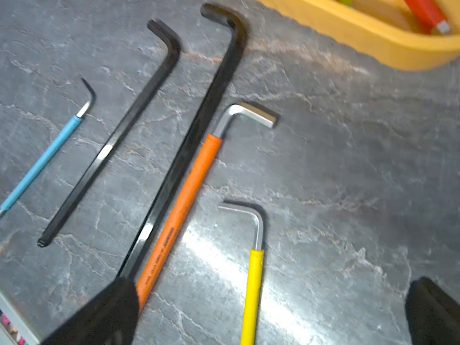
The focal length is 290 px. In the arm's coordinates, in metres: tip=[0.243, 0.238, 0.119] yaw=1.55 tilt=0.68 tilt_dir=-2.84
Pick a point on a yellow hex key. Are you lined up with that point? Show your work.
Yellow hex key: at (256, 254)
Where the gripper would land if it went straight down: (307, 243)
Offset right in the image ≈ -0.034 m
Offset up in the image ≈ -0.008 m
Image right, in the arm's axes = (cos(yaw), sin(yaw)) = (cos(1.55), sin(1.55)) = (0.021, 1.000)
Image up, in the arm's axes = (-sin(yaw), cos(yaw)) = (-1.000, 0.021)
Move = offset right × image right + offset up × image up = -0.034 × (0.021, 1.000) + (-0.008) × (-1.000, 0.021) = (0.007, -0.034) m
New position = tip + move = (0.243, 0.238) + (0.007, -0.034) = (0.250, 0.204) m
Distance to move = √(0.007² + (-0.034)²) = 0.035 m
Lined up (within 0.02 m)? 0.035 ≥ 0.02, so no
